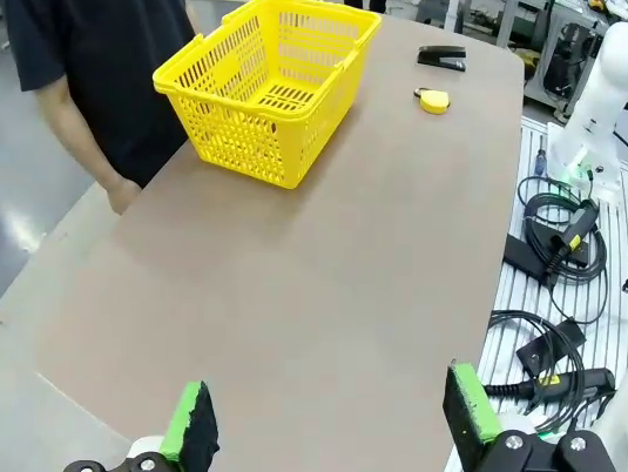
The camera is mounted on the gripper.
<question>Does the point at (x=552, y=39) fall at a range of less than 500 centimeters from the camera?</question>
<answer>Yep.</answer>
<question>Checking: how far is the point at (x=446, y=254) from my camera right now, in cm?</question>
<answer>62.9 centimeters.</answer>
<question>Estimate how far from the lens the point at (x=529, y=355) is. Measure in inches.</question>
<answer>26.5 inches.</answer>
